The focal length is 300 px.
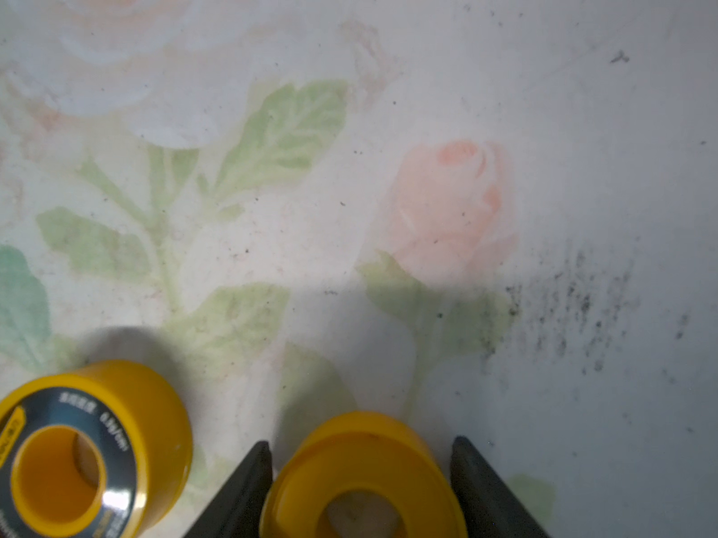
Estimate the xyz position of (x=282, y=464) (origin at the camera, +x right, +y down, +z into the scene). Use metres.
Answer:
(-0.025, 0.061, 0.098)

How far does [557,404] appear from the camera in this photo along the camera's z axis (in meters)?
0.097

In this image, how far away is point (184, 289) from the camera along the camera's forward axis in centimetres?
10.6

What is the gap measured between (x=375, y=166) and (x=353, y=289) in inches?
1.61

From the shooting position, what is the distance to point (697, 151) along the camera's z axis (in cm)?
10.2

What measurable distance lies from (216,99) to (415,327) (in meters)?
0.105

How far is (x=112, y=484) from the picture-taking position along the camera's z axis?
0.079 meters

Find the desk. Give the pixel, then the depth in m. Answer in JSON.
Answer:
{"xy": [572, 139], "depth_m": 0.104}

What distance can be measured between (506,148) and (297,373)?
10.1cm

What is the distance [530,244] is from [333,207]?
0.220 ft

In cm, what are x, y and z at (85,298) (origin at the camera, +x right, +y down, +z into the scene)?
(-9.9, 1.0, 10.7)

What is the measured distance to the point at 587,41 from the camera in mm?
107

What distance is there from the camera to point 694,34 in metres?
0.106

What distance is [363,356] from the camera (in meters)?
0.101

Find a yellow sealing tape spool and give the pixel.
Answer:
(366, 475)

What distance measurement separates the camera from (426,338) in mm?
100
